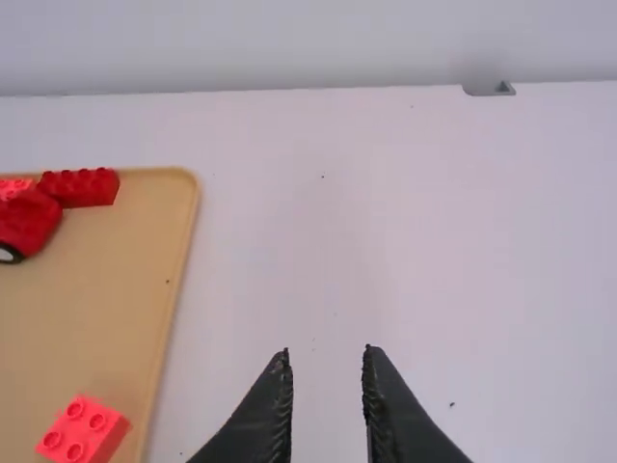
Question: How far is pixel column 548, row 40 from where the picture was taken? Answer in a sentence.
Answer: In this image, the depth of pixel column 548, row 40 is roughly 48.8 centimeters.

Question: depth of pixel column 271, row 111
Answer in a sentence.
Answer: The distance between the lens and pixel column 271, row 111 is 45.3 centimeters.

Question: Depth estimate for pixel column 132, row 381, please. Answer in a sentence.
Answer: In this image, the depth of pixel column 132, row 381 is roughly 24.4 centimeters.

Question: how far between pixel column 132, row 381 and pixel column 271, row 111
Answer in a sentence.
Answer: Between pixel column 132, row 381 and pixel column 271, row 111, the distance is 32.9 centimeters.

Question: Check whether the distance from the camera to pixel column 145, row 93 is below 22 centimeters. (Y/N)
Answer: N

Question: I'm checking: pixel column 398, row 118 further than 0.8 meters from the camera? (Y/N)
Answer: N

